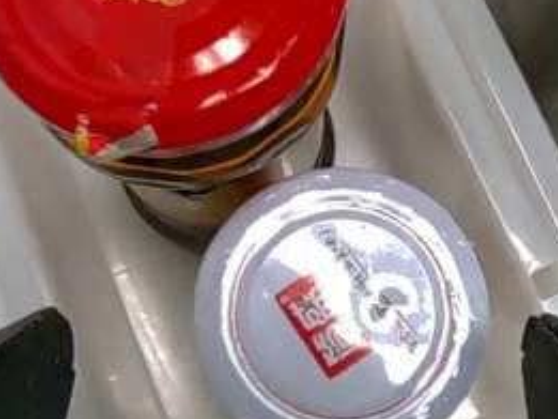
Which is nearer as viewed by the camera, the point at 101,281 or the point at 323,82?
the point at 323,82

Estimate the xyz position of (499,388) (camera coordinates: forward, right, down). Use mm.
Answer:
(235, 63, 51)

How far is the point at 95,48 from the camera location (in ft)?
0.46

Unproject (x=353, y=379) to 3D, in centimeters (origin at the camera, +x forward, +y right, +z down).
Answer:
(16.6, 1.5, 3.4)

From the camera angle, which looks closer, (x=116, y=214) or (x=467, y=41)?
(x=467, y=41)

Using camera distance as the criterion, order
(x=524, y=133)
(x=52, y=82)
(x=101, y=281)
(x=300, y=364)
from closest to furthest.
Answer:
(x=52, y=82) < (x=300, y=364) < (x=524, y=133) < (x=101, y=281)

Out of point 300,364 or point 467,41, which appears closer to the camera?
point 300,364

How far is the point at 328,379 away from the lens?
166mm

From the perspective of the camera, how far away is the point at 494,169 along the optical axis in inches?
7.63

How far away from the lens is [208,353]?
170 millimetres

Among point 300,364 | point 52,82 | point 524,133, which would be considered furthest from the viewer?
point 524,133

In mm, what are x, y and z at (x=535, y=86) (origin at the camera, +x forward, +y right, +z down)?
(230, 71, -34)

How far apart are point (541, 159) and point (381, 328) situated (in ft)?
0.20

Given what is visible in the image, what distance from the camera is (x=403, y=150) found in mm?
240

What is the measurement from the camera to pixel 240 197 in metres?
0.19

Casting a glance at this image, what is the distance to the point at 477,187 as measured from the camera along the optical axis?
0.20m

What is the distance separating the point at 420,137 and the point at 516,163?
32 millimetres

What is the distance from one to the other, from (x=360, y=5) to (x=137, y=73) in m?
0.11

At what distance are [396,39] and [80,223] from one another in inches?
4.31

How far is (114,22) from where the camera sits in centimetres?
14.0

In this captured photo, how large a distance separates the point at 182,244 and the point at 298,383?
0.337ft

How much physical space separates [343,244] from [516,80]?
0.06m

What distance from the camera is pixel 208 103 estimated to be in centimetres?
13.7
